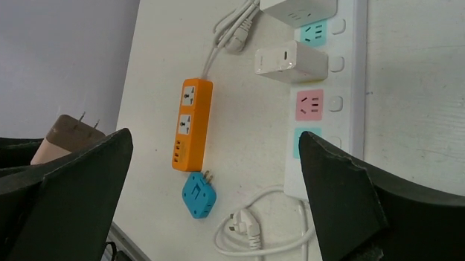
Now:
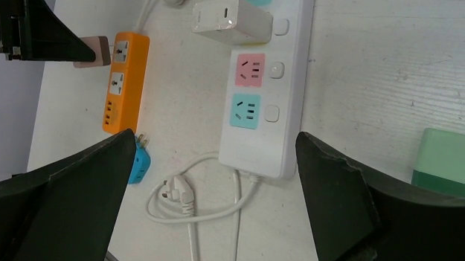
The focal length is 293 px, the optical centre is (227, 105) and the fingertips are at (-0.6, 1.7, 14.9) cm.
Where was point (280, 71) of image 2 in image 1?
[338, 104]
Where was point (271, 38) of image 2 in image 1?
[327, 75]
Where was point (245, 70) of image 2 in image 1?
[304, 105]
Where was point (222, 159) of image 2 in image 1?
[287, 190]
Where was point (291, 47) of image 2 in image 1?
[347, 81]
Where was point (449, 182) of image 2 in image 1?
out of view
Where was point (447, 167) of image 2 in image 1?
out of view
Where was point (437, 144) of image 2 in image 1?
out of view
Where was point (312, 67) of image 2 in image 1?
[370, 99]
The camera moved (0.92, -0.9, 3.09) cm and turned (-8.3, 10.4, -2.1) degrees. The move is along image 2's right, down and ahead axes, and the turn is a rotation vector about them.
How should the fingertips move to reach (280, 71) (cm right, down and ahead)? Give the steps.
Match in image 1: (338, 104)
Lens distortion: small
Without the rotation = (338, 104) rotated by (8.3, -10.4, 2.1) degrees = (282, 65)
Shift in y = 65 − 71 = -6 px, too small to triangulate
Depth by eye ≈ 27.4 cm
Right of the camera = (x − centre x) × depth / focal length = (280 − 227) × 27.4 / 293 = 5.0 cm
Down from the camera = (y − centre y) × depth / focal length = (71 − 105) × 27.4 / 293 = -3.2 cm
From the fingertips = (right, down, depth) − fingertips = (5.0, -3.2, 27.4) − (-0.6, 1.7, 14.9) = (5.6, -4.9, 12.5) cm
Between the fingers? no
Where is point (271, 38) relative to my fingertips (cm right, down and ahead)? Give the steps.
Match in image 1: (327, 75)
Lens distortion: small
Without the rotation = (327, 75) rotated by (8.3, -10.4, 2.1) degrees = (274, 36)
Shift in x = 274 − 271 = 3 px, too small to triangulate
Depth by eye ≈ 28.5 cm
Right of the camera = (x − centre x) × depth / focal length = (271 − 227) × 28.5 / 293 = 4.3 cm
Down from the camera = (y − centre y) × depth / focal length = (38 − 105) × 28.5 / 293 = -6.5 cm
From the fingertips = (right, down, depth) − fingertips = (4.3, -6.5, 28.5) − (-0.6, 1.7, 14.9) = (4.9, -8.2, 13.6) cm
Between the fingers? no
